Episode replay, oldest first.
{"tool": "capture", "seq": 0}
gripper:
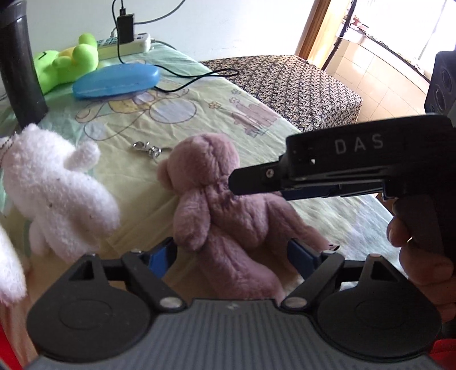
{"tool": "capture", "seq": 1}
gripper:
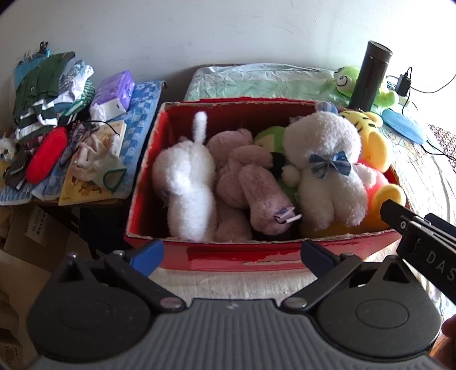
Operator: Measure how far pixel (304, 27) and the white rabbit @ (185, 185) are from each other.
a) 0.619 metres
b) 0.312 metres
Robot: a
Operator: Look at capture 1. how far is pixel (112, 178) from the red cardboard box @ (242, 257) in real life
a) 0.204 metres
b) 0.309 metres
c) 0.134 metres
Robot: b
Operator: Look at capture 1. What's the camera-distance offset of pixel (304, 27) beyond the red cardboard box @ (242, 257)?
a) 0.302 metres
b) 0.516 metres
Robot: a
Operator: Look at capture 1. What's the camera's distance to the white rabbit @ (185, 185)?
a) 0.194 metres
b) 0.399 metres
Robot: a
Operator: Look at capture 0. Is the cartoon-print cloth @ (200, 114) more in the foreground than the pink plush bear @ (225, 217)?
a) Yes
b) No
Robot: b
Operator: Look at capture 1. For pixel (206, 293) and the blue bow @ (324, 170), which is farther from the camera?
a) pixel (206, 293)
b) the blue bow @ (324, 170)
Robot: a
